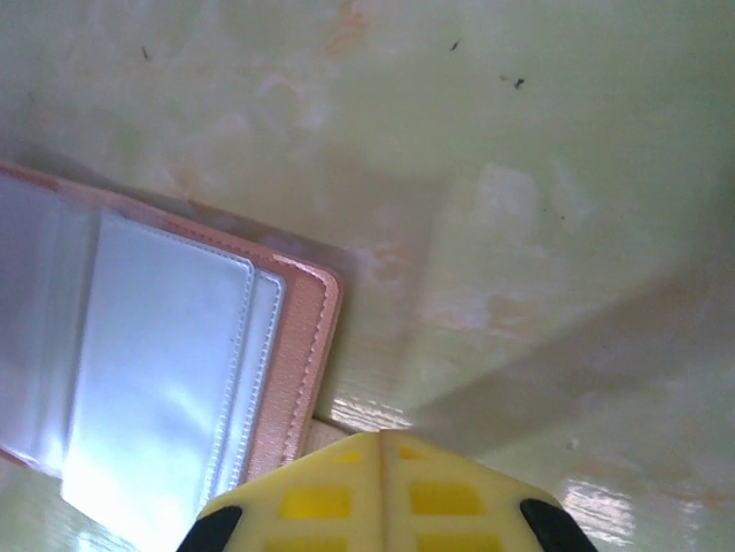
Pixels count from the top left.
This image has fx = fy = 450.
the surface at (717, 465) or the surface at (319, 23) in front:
surface at (717, 465)
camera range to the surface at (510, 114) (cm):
9.7
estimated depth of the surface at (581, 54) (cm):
9.1
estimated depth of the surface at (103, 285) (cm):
14.2
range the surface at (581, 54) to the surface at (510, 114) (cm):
1.7
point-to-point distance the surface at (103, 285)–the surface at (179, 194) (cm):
4.1
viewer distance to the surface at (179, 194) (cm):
13.2
